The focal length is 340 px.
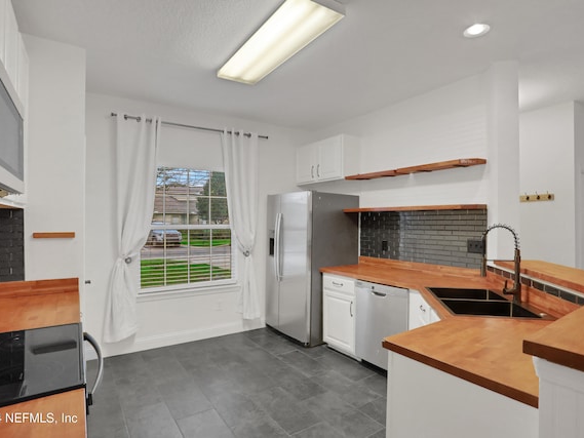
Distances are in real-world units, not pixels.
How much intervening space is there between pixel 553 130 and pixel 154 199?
4378 mm

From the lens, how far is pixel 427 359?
125cm

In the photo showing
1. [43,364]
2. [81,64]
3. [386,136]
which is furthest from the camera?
[386,136]

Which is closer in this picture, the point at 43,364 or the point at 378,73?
the point at 43,364

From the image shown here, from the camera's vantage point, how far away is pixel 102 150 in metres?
3.50

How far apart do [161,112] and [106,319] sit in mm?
2281

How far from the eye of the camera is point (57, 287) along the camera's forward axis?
2.35m

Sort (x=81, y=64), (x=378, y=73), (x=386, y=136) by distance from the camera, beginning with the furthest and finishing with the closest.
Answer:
(x=386, y=136)
(x=378, y=73)
(x=81, y=64)

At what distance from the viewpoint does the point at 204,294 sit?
4.06m

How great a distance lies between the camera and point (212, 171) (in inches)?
163

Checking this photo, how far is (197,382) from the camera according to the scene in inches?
114

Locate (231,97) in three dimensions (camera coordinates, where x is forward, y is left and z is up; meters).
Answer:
(3.56, 0.63, 1.27)

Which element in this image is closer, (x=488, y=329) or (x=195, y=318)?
(x=488, y=329)

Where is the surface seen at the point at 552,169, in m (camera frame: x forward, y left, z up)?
(3.63, -2.79, 0.53)

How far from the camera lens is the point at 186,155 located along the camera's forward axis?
3.96m

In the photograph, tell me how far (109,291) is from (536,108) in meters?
4.95

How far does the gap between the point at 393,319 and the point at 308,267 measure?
1109 mm

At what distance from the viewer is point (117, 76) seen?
303 cm

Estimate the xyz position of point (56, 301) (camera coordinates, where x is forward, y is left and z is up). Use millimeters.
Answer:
(2102, 1452, -507)

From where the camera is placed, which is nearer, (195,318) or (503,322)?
(503,322)

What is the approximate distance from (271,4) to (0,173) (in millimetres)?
1642

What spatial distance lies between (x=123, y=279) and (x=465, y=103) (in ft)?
12.2

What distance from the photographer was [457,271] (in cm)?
312
